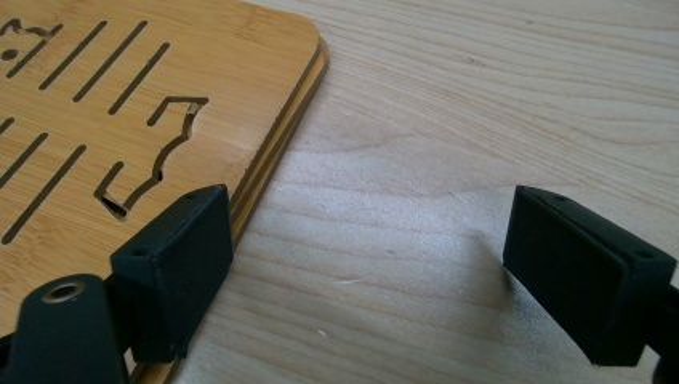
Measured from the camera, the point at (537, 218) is 3.1 inches away.
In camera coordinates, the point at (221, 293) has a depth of 4.1 inches.
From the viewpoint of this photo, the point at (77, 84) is 5.0 inches away.
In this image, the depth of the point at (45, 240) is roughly 4.1 inches.
